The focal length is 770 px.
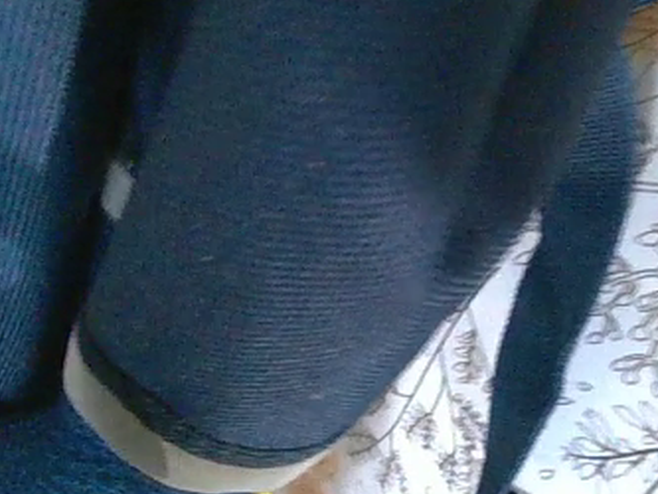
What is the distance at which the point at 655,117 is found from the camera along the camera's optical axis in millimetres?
127

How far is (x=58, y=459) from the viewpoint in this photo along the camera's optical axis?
0.424 feet

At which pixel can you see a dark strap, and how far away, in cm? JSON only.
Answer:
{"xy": [538, 346], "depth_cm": 16.2}

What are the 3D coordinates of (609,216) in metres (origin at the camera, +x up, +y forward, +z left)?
(0.006, 0.136, -0.051)

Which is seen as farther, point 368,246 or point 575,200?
point 575,200

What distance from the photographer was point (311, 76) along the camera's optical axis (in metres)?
0.074

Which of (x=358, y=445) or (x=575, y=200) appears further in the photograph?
(x=358, y=445)

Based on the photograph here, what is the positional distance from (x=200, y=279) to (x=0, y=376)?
0.065 metres

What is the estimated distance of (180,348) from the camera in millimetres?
97

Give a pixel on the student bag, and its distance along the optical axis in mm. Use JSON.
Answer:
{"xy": [332, 125], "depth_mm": 75}

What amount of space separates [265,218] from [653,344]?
0.309 feet

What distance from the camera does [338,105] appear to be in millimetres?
74

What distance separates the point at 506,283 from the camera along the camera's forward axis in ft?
0.568

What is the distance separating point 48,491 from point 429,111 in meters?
0.095

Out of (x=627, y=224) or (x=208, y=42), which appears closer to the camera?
(x=208, y=42)

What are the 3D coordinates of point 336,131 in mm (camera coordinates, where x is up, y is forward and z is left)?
(11, 76, -1)

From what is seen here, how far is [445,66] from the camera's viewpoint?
7.4 cm

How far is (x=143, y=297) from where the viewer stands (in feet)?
0.318

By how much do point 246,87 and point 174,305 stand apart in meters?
0.029
